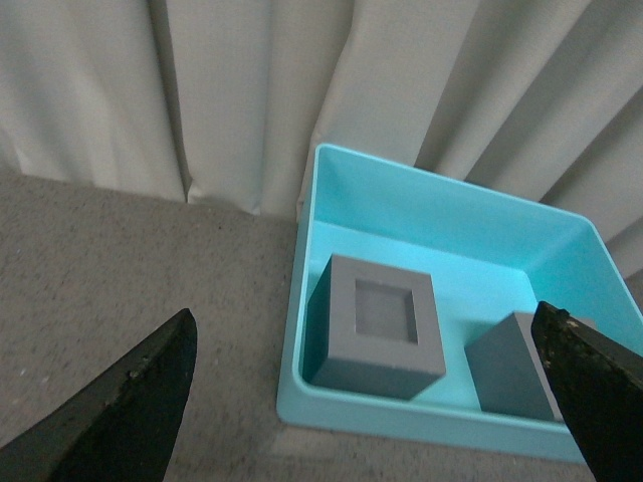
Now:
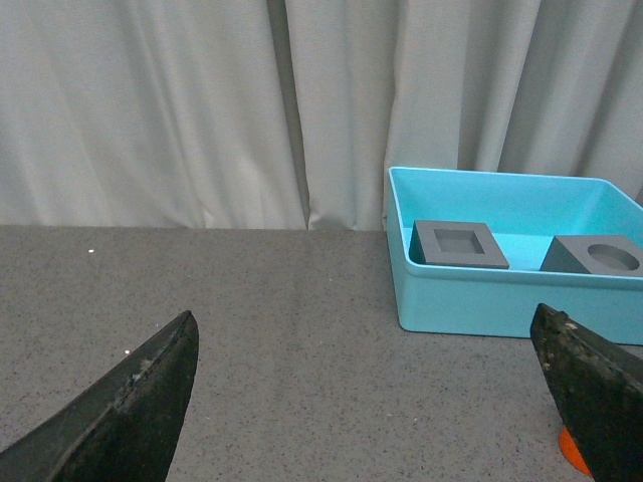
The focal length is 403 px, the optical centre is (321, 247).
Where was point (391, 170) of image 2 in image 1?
[320, 148]
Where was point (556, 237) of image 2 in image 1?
[514, 315]
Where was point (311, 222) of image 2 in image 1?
[192, 195]
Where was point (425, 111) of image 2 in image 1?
[389, 78]
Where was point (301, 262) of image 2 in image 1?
[160, 266]
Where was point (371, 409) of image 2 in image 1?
out of view
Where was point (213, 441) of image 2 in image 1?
out of view
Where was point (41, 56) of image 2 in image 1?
out of view
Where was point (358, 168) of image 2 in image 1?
[270, 134]
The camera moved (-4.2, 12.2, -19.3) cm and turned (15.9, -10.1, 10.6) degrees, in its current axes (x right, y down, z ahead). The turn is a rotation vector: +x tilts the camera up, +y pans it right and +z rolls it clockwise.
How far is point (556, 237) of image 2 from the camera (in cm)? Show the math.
Same point in image 1: (514, 315)
Lens distortion: small
Without the rotation = (514, 315) rotated by (-15.9, 10.1, -10.6) degrees = (656, 401)
Disparity in y = 401 - 237 = 164 px
Pixels from centre = 401 - 247 = 154 px
Depth = (focal length * move down - pixels from centre * move ahead) / disparity = (403 * 12.2 - 154 * (-19.3)) / 164 = (4916.6 - (-2972.2)) / 164 = 7888.8 / 164 = 48.1 cm
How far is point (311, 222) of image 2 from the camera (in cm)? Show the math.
Same point in image 1: (192, 195)
Lens distortion: small
Without the rotation = (192, 195) rotated by (-15.9, 10.1, -10.6) degrees = (269, 325)
Disparity in y = 325 - 222 = 103 px
Pixels from centre = 325 - 247 = 78 px
Depth = (focal length * move down - pixels from centre * move ahead) / disparity = (403 * 12.2 - 78 * (-19.3)) / 103 = (4916.6 - (-1505.4)) / 103 = 6422 / 103 = 62.3 cm
